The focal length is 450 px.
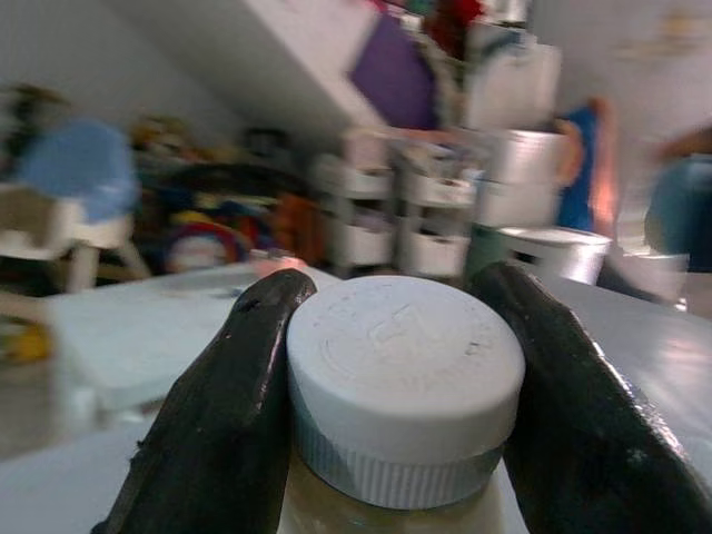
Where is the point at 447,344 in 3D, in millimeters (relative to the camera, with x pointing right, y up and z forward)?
(14, -13, 68)

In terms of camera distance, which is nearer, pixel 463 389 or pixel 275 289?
pixel 463 389

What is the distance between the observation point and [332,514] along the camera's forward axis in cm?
6.9

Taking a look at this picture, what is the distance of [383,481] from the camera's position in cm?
6.1

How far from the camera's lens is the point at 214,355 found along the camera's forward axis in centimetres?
6.7

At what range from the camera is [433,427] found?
5.7 centimetres

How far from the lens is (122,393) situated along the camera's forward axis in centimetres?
80.2

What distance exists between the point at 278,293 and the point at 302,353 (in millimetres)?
18

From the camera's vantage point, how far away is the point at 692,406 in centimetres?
36.0

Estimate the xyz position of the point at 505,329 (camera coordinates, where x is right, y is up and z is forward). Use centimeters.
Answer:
(2.4, -1.1, 7.2)

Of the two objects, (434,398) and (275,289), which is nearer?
(434,398)

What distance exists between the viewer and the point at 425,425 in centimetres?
5.7

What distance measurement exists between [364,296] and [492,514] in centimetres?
4.1

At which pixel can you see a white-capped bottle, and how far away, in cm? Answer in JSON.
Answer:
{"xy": [407, 388], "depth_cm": 6.0}

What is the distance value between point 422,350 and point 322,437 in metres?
0.019

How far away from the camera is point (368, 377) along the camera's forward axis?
2.39 inches
